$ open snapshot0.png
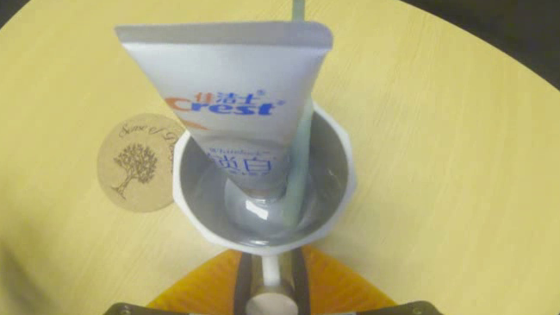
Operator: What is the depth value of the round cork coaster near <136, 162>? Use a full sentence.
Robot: The z-distance from the camera to the round cork coaster near <136, 162> is 19.9 centimetres.
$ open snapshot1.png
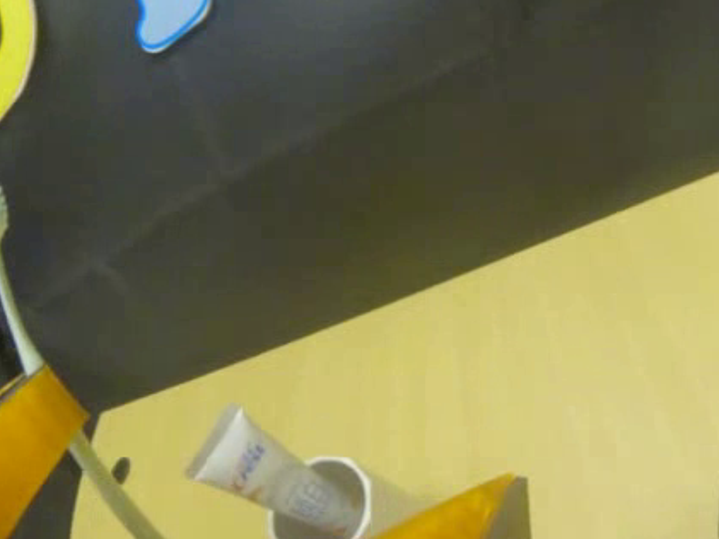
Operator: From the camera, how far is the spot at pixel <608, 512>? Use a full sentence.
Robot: The image puts the spot at pixel <608, 512> at a depth of 25.0 centimetres.
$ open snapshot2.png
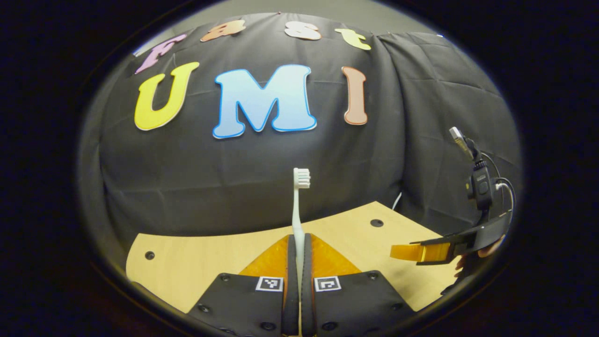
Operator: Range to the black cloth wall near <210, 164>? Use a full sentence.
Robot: The black cloth wall near <210, 164> has a depth from the camera of 47.2 centimetres.
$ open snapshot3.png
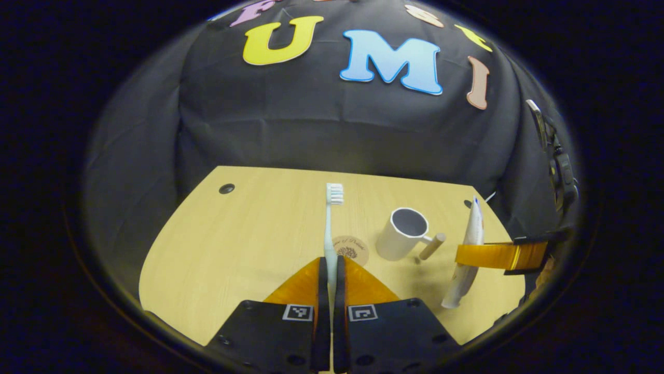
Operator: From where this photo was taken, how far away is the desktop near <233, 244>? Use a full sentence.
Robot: Relative to the camera, the desktop near <233, 244> sits at a depth of 33.0 centimetres.
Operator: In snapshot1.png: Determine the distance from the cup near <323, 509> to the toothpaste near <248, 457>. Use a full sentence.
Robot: From the cup near <323, 509> to the toothpaste near <248, 457> it is 6.1 centimetres.
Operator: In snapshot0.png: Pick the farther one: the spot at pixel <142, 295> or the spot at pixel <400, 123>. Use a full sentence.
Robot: Of the spot at pixel <142, 295> and the spot at pixel <400, 123>, the more distant from the viewpoint is the spot at pixel <400, 123>.
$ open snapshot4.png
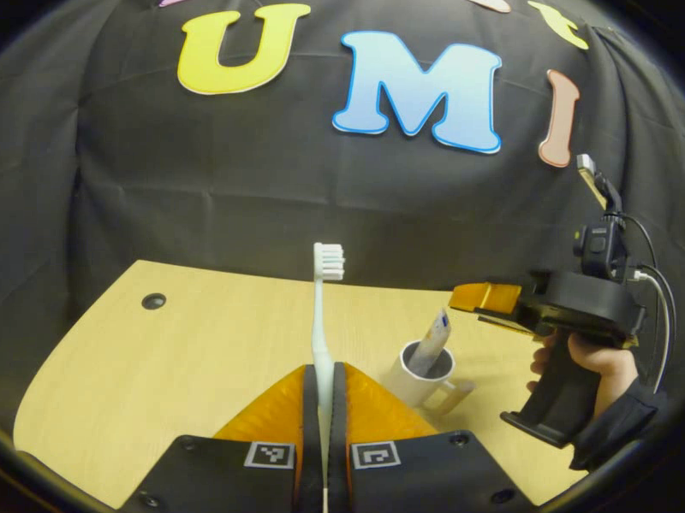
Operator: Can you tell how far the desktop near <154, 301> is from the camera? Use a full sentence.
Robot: From the lens, the desktop near <154, 301> is about 51.4 centimetres away.
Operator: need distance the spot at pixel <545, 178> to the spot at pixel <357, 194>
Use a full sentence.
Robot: A string stretched from the spot at pixel <545, 178> to the spot at pixel <357, 194> would measure 56.7 centimetres.
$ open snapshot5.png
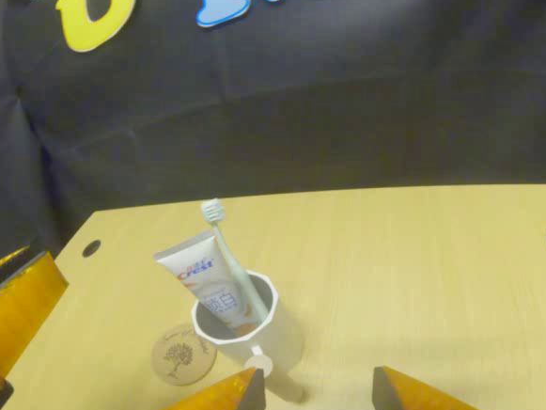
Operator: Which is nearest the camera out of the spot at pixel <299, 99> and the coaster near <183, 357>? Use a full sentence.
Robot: From the camera's viewpoint, the closer of the spot at pixel <299, 99> and the coaster near <183, 357> is the coaster near <183, 357>.
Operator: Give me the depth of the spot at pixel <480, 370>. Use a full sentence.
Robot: The distance from the camera to the spot at pixel <480, 370> comes out to 17.7 centimetres.
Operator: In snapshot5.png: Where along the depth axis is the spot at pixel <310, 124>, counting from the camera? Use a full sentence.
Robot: Relative to the camera, the spot at pixel <310, 124> sits at a depth of 50.3 centimetres.
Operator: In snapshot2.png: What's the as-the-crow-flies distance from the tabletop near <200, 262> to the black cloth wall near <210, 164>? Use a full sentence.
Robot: distance from the tabletop near <200, 262> to the black cloth wall near <210, 164> is roughly 38.9 centimetres
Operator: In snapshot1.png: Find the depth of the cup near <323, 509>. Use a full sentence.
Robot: The cup near <323, 509> sits 27.4 centimetres from the camera.
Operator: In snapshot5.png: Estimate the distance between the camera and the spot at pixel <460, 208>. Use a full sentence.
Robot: The spot at pixel <460, 208> sits 37.9 centimetres from the camera.
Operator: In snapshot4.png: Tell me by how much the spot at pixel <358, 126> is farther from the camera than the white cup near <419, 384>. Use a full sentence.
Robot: Behind the white cup near <419, 384>, at a greater camera distance, sits the spot at pixel <358, 126>, by 23.5 centimetres.
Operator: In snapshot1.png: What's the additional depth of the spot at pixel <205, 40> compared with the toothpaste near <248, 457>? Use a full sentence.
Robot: The camera's distance to the spot at pixel <205, 40> is greater than its distance to the toothpaste near <248, 457> by 26.0 centimetres.
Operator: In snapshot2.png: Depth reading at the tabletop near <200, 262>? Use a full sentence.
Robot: The estimated depth of the tabletop near <200, 262> from the camera is 31.5 centimetres.
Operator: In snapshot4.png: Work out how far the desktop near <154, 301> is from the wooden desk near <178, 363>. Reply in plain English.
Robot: Straight-line distance, the desktop near <154, 301> to the wooden desk near <178, 363>: 21.7 centimetres.
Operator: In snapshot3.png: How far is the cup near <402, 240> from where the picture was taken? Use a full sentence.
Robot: The distance between the lens and the cup near <402, 240> is 28.9 centimetres.
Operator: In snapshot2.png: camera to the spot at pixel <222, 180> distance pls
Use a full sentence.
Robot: From where the picture was taken, the spot at pixel <222, 180> is about 50.2 centimetres away.
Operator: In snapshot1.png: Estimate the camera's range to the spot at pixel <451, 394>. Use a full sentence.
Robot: The camera sees the spot at pixel <451, 394> at a depth of 40.9 centimetres.
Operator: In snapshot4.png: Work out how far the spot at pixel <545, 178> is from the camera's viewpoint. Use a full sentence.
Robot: The spot at pixel <545, 178> sits 60.7 centimetres from the camera.
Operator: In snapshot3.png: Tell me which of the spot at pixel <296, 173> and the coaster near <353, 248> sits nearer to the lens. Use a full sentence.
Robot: From the camera's viewpoint, the closer of the spot at pixel <296, 173> and the coaster near <353, 248> is the coaster near <353, 248>.
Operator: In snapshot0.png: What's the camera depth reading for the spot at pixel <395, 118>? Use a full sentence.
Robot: Along the camera's viewing axis, the spot at pixel <395, 118> is 22.1 centimetres out.
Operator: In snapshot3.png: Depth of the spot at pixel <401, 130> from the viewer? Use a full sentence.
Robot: The estimated depth of the spot at pixel <401, 130> from the camera is 54.1 centimetres.
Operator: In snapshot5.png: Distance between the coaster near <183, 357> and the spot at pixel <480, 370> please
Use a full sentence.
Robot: The coaster near <183, 357> and the spot at pixel <480, 370> sit about 30.6 centimetres from each other.
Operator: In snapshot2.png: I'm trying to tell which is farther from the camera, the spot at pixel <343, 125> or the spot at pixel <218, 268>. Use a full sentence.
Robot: When the spot at pixel <343, 125> and the spot at pixel <218, 268> are compared by camera distance, the farther is the spot at pixel <343, 125>.
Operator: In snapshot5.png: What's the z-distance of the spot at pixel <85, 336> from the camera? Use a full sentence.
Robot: Seen from the camera, the spot at pixel <85, 336> lies at a depth of 34.9 centimetres.
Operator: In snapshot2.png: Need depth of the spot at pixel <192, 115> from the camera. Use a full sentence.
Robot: The distance between the lens and the spot at pixel <192, 115> is 40.3 centimetres.
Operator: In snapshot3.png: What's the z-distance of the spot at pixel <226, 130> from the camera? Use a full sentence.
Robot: The distance between the lens and the spot at pixel <226, 130> is 57.1 centimetres.
